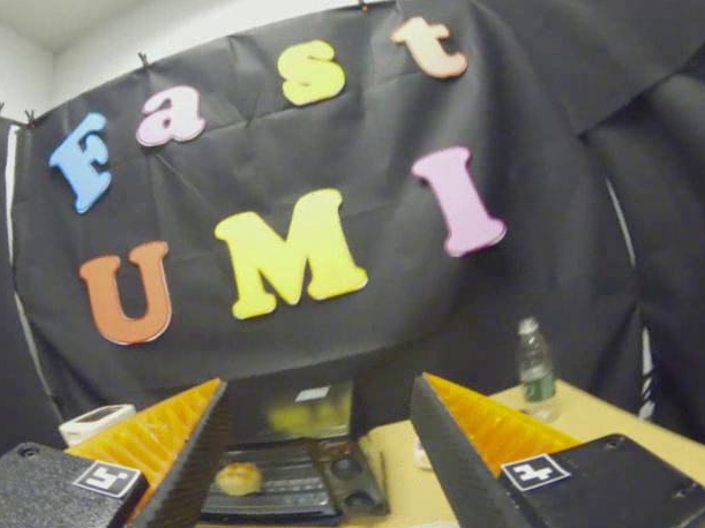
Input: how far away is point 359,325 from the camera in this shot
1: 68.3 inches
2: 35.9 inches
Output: 2
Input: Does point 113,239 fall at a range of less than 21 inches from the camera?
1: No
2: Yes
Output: 1
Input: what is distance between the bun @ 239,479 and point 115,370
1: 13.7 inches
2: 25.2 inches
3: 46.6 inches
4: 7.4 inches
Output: 2
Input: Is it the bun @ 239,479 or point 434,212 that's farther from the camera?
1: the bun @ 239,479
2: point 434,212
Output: 2
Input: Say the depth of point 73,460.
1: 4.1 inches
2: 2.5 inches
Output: 2
